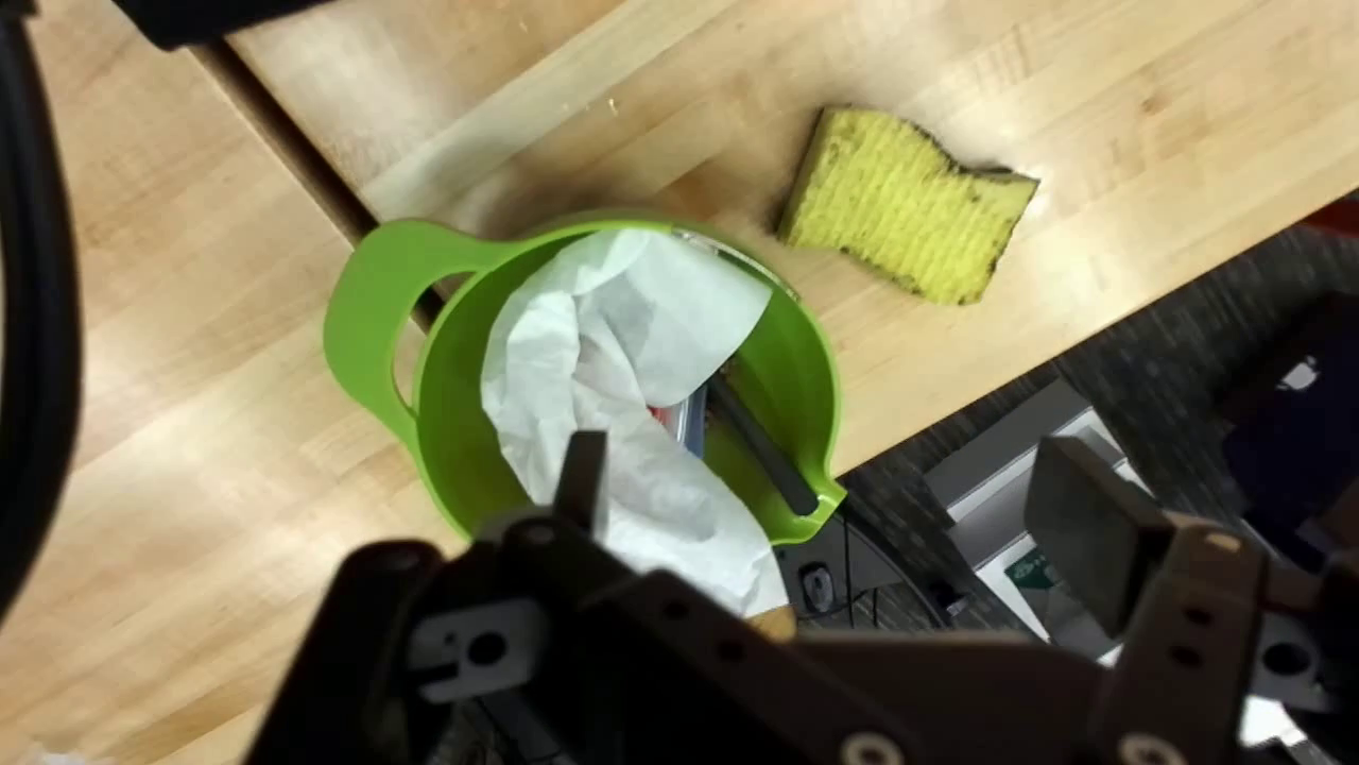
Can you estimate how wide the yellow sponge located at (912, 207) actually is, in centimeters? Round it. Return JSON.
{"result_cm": 7}
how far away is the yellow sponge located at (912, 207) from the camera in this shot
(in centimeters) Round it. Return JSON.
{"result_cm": 37}
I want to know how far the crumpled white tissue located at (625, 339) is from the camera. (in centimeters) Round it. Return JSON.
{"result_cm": 35}
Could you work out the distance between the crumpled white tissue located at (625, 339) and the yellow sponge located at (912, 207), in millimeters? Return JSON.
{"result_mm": 152}
